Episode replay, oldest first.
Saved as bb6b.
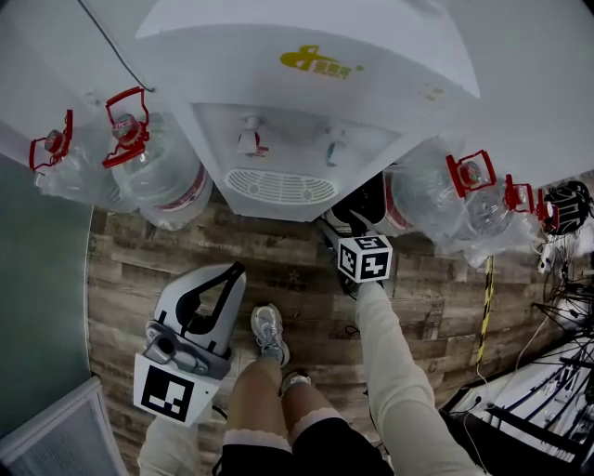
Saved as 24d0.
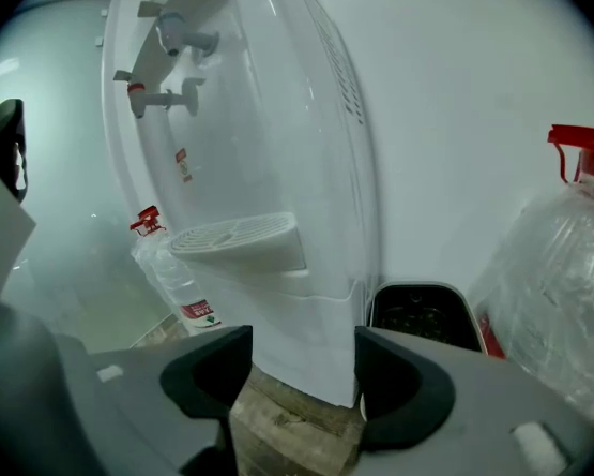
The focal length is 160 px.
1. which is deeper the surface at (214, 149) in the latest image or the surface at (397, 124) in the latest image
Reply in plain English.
That's the surface at (397, 124) in the latest image.
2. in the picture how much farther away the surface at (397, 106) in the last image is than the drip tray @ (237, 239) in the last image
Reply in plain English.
The surface at (397, 106) in the last image sits 10.2 cm further back.
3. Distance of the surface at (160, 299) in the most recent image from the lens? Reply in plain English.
67.1 cm, roughly.
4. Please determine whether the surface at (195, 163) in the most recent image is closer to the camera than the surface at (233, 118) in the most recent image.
No.
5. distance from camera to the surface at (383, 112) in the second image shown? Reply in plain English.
Close to 23.7 cm.
